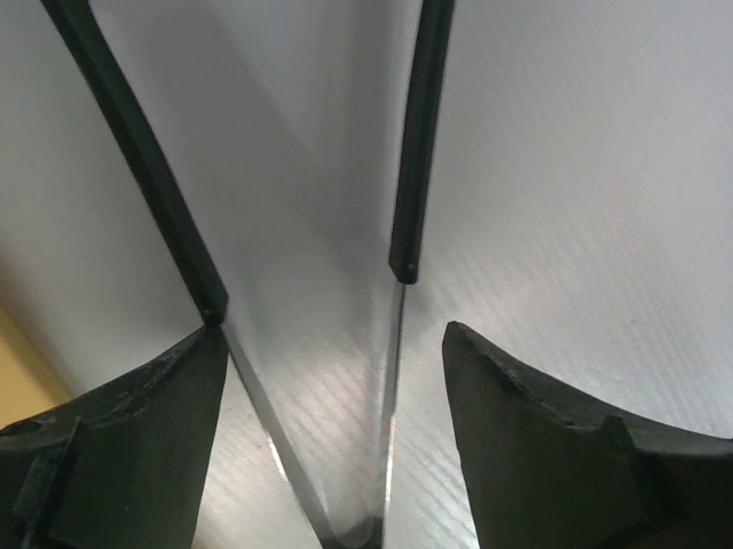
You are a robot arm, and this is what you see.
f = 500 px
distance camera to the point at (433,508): 7.2 inches
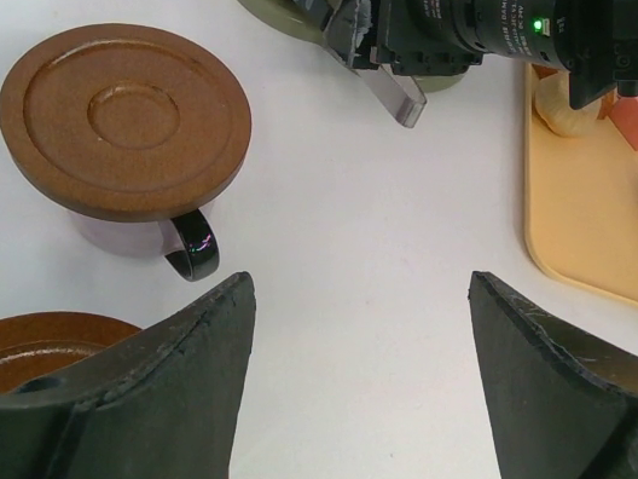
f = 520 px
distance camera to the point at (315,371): 12.7 inches
